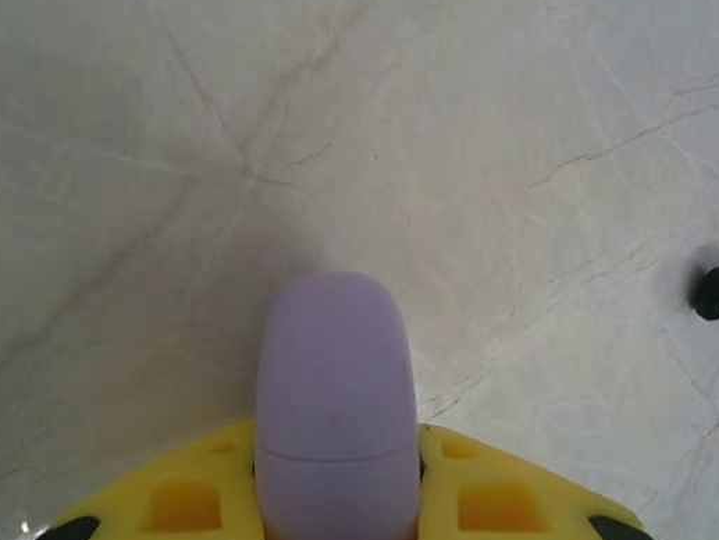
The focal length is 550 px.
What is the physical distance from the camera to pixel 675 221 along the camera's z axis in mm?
156

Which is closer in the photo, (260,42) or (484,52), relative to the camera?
(260,42)

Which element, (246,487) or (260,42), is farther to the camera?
(260,42)

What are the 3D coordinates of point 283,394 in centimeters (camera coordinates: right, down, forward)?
(-0.9, 1.4, 6.2)

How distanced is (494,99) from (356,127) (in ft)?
0.111

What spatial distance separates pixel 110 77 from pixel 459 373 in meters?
0.093

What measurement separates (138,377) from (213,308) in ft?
0.055

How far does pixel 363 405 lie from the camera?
61 mm

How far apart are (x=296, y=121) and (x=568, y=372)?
0.325 feet

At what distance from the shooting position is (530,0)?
11.4 cm

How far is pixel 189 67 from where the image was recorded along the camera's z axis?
0.083 metres

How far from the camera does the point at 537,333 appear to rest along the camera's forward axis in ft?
0.450

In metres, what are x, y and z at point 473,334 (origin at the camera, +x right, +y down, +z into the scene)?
(0.026, 0.015, 0.126)

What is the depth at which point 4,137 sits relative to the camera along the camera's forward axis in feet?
0.240

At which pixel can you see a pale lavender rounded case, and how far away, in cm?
(334,361), 6.3 cm

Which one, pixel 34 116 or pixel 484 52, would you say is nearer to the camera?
pixel 34 116

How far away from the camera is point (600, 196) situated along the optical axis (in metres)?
0.138

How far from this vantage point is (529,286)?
0.432 ft
